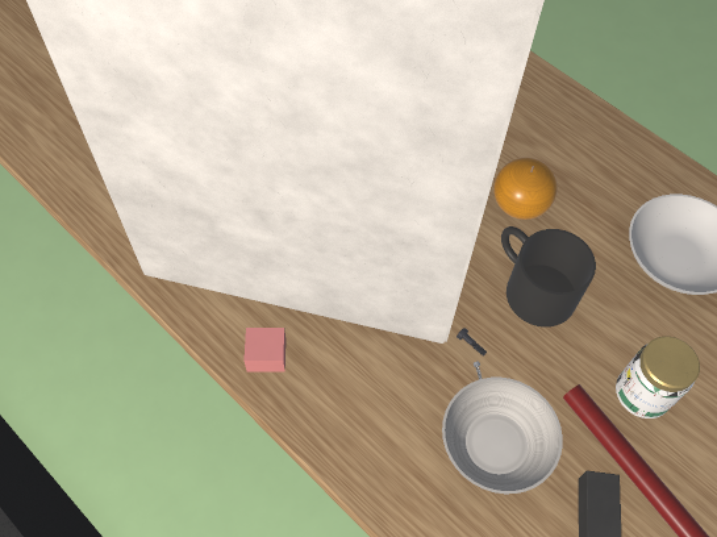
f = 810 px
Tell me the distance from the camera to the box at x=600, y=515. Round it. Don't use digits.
Thirty-three inches.
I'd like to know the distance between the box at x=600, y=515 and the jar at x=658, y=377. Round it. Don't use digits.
Six inches.
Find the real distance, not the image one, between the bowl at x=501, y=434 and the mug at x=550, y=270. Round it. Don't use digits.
Nine inches.
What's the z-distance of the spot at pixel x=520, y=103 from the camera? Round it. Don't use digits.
Forty-six inches.
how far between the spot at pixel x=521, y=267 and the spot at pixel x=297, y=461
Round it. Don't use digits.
Thirteen inches.
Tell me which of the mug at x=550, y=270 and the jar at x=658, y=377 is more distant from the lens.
The mug.
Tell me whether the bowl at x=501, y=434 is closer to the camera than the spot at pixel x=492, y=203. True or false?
True.
